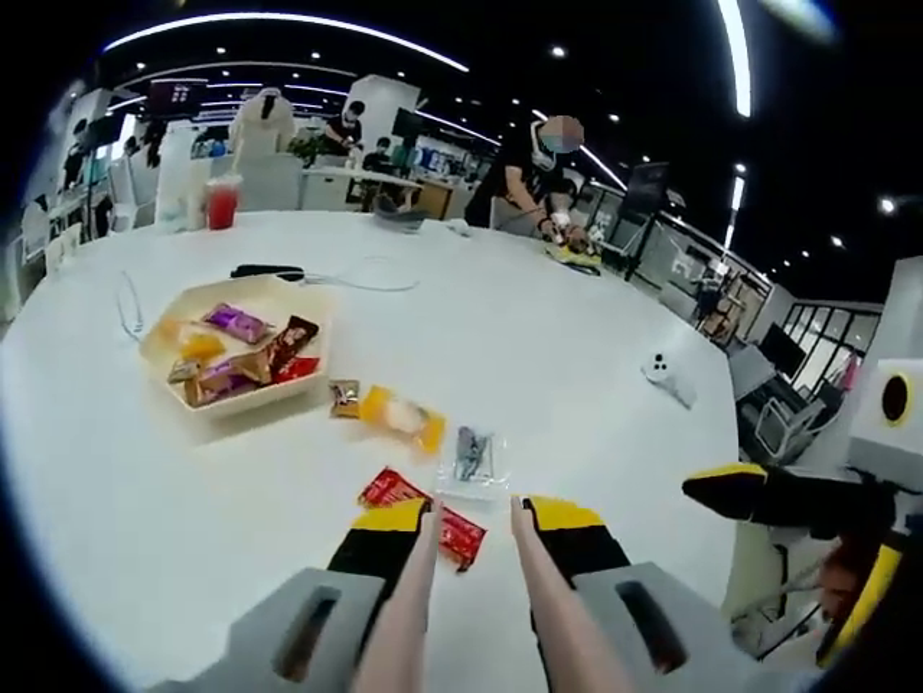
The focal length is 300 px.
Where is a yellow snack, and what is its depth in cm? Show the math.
Pixel: (382, 410)
Endpoints: (364, 398), (441, 437)
Size in the image = sqrt((441 - 364)**2 + (437 - 398)**2) = 86 px
Actual size ~ 6.8 cm
Distance from the camera = focal length * actual size / size in the image = 300 * 6.8 / 86 = 23.7 cm
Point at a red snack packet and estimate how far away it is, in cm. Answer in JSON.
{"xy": [459, 537], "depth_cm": 16.7}
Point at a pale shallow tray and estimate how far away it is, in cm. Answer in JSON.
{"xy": [267, 296], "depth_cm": 29.9}
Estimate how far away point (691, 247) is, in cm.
428.8
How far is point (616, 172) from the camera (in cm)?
435.4
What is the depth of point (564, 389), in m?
0.38
